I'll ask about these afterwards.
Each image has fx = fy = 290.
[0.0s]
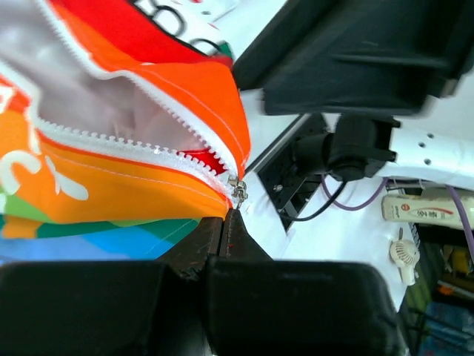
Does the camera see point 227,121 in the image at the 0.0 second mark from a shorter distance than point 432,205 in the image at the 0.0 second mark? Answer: yes
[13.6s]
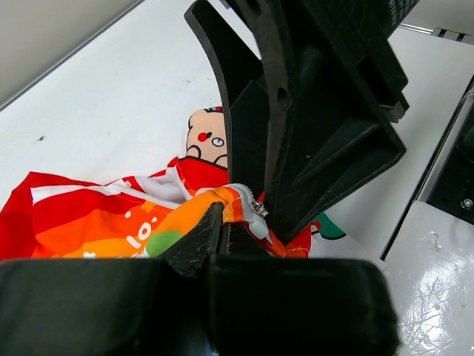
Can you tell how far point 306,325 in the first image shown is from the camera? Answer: approx. 3.0 centimetres
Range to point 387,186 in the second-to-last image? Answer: approx. 71.4 centimetres
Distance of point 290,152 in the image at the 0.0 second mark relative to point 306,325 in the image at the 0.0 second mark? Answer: approx. 44.2 centimetres
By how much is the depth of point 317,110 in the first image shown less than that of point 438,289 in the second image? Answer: 16.8 centimetres
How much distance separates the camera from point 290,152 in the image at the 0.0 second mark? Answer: approx. 46.1 centimetres
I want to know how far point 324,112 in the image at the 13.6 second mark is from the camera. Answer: approx. 12.6 centimetres
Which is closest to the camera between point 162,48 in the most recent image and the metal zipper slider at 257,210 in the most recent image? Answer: the metal zipper slider at 257,210 in the most recent image
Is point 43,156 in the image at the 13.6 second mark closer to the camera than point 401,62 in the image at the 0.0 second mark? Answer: no
